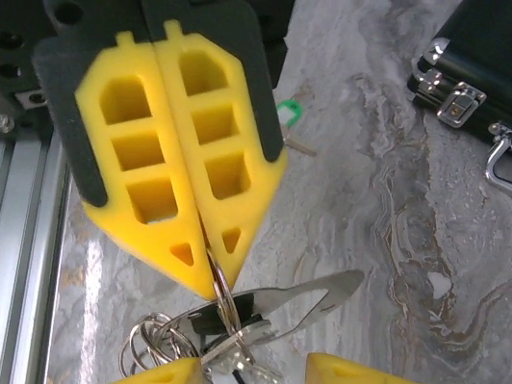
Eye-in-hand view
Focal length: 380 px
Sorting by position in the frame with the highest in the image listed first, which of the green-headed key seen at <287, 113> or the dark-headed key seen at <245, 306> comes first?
the green-headed key
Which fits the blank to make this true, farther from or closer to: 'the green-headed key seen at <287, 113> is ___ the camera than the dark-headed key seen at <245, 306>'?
farther from
